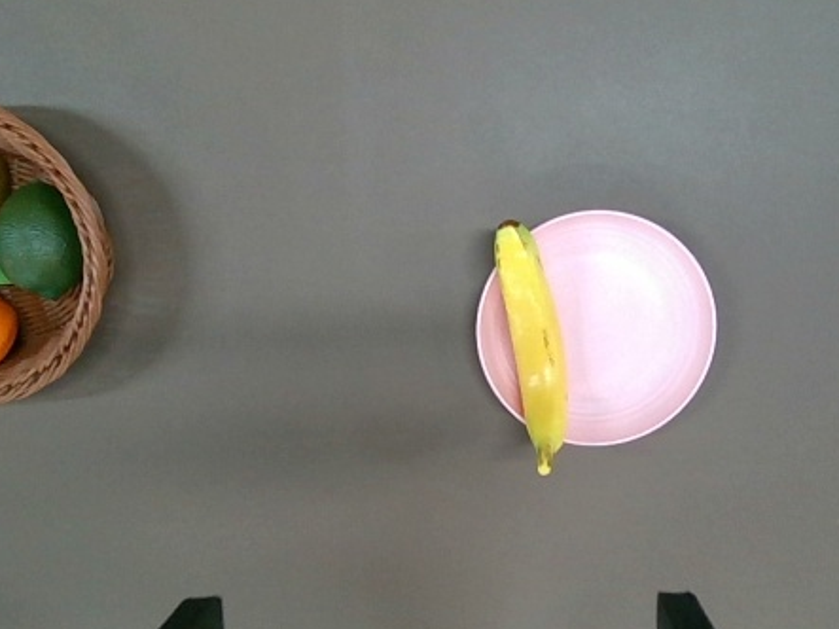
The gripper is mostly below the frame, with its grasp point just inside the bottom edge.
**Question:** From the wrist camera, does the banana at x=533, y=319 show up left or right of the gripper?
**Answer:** The answer is right.

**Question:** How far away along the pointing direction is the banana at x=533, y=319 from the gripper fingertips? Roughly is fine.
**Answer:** Around 16 inches forward.

